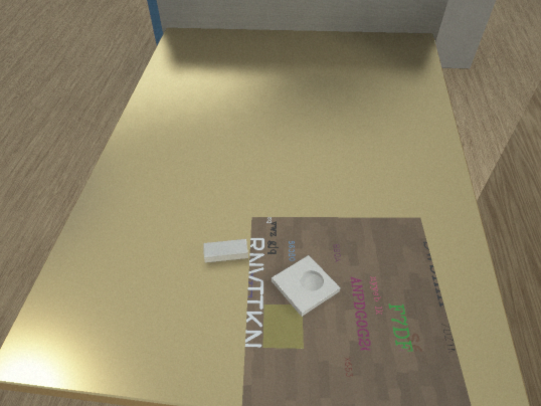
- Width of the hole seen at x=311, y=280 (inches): 1.2
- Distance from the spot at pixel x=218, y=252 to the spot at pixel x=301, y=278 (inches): 4.4
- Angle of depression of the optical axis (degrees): 47
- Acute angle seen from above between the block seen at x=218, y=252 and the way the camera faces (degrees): 83
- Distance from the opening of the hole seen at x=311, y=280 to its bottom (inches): 0.3
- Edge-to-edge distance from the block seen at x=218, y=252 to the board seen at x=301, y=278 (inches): 1.9
